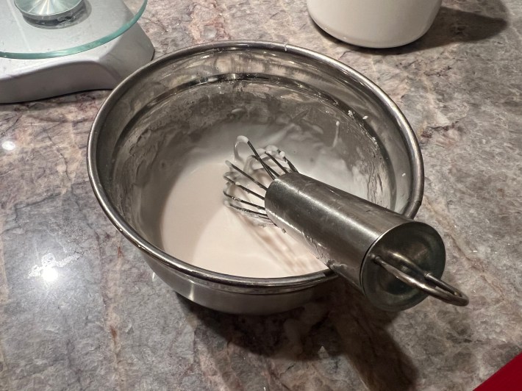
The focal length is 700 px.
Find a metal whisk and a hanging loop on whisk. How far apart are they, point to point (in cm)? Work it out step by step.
Metal whisk: pixel (342, 231), depth ≈ 31.1 cm
Hanging loop on whisk: pixel (427, 284), depth ≈ 28.5 cm
Gap in the image plane ≈ 3.7 cm
Depth gap = 31.1 - 28.5 = 2.6 cm
Straight-line distance = sqrt(gap in the image plane^2 + depth gap^2) = sqrt(3.7^2 + 2.6^2) = 4.5 cm
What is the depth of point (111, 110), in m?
0.39
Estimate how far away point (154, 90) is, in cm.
43.3
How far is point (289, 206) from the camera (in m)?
0.36
